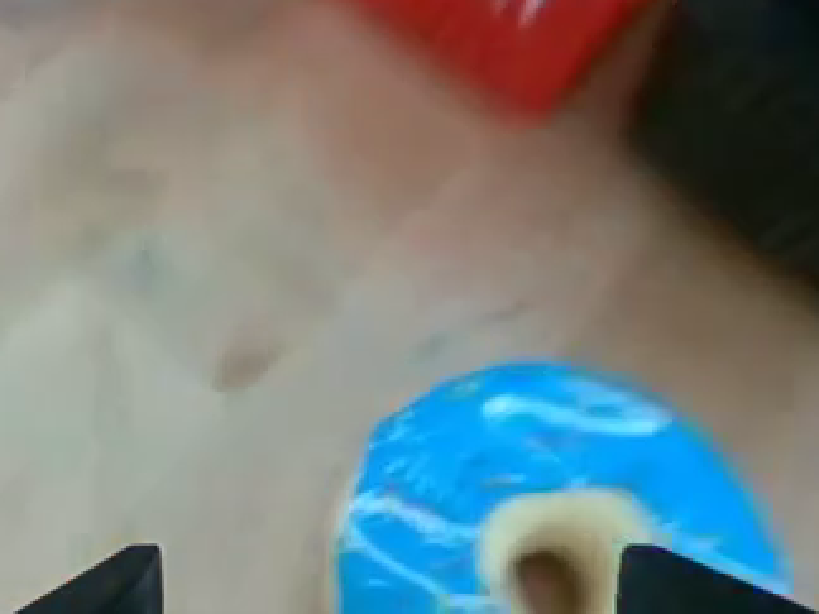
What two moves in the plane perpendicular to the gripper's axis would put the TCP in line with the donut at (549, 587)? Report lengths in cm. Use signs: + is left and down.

(-3.2, 2.1)

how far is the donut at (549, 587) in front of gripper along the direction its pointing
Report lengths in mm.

32

